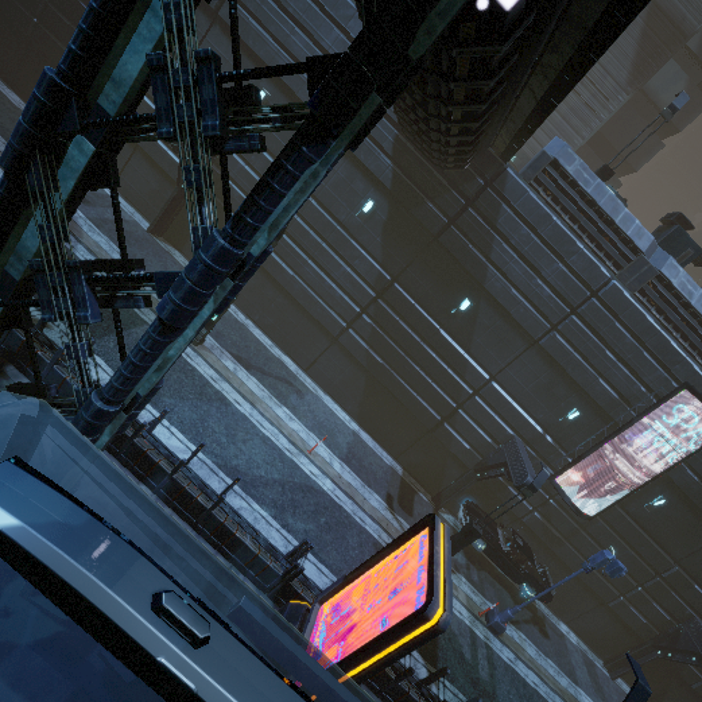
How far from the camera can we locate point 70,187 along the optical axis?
6.27m

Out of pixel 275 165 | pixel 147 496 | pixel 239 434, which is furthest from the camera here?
pixel 239 434

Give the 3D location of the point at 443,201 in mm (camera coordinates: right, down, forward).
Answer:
(3658, -5811, 17087)

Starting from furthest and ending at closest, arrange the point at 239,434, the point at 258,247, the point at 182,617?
the point at 239,434 > the point at 258,247 > the point at 182,617

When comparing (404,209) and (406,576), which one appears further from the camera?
(404,209)

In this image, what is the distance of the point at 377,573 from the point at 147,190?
18651 mm

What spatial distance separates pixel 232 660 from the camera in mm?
3209

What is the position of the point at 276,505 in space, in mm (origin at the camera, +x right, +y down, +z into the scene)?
(-2171, 4591, 12551)

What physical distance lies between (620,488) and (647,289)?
868 centimetres

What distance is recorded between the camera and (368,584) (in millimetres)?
8840

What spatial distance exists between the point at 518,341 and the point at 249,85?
1518 cm

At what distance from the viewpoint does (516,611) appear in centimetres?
1553

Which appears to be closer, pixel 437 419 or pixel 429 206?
pixel 429 206

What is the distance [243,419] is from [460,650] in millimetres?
10398

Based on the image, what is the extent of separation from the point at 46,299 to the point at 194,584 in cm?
658

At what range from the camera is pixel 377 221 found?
17971 mm

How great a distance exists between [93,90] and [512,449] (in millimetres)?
17614

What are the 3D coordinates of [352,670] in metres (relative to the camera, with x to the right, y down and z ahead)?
(0.03, 5.05, 6.59)

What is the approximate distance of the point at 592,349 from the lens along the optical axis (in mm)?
17306

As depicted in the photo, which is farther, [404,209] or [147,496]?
[404,209]

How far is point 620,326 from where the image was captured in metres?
16.9

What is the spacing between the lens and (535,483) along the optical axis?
47.4ft

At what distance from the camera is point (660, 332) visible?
54.7 feet
